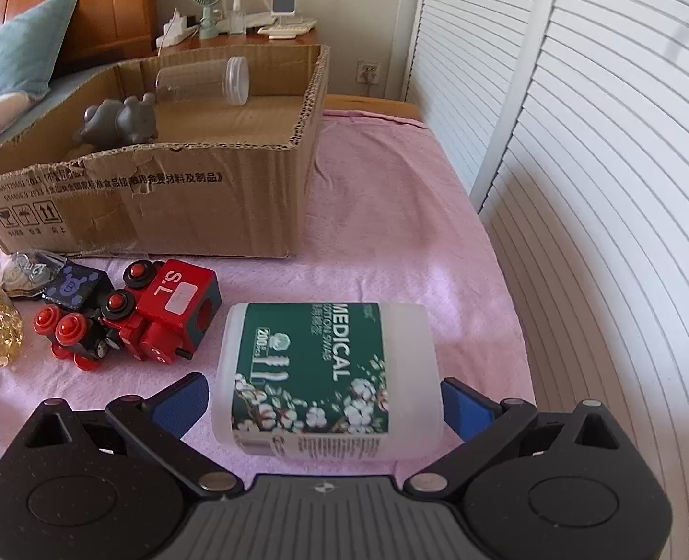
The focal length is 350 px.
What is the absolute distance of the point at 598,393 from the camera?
304mm

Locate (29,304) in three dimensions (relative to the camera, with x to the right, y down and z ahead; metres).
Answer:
(-0.211, 0.014, 0.170)

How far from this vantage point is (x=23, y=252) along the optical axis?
0.19 metres

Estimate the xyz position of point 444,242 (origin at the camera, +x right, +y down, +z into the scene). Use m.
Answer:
(0.065, -0.025, 0.228)

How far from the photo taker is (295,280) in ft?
0.67

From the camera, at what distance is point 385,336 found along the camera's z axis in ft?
0.45

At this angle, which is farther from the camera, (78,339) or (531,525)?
(78,339)

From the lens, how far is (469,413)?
4.11 inches

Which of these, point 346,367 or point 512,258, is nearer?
point 346,367

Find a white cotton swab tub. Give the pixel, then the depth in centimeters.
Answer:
(322, 374), 12.4 centimeters

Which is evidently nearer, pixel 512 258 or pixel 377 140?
pixel 377 140

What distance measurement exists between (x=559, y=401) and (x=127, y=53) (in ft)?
4.31

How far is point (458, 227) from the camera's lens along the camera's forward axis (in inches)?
9.55

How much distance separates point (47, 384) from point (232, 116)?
27.9 cm

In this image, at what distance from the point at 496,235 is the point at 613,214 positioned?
0.26 metres

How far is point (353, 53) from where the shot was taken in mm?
1087

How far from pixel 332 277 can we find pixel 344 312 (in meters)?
0.07

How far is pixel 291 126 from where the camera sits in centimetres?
29.5
